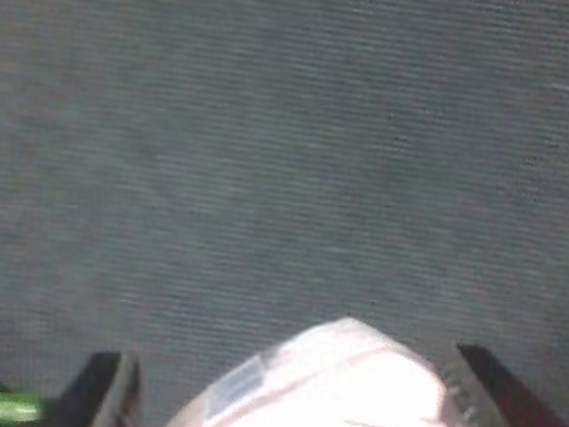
Distance of the bottle located at 314,415 relative to the surface at 21,35 in cm? Answer in a sentence. Answer: That's roughly 18.4 centimeters.
Estimate how far from the lens the surface at 91,119 is. Use cm. Tell me briefly. Answer: 25.4 centimeters, roughly.
Tell me the distance between the camera and the surface at 139,307. Use cm. Answer in a sentence. Answer: The depth is 26.1 centimeters.
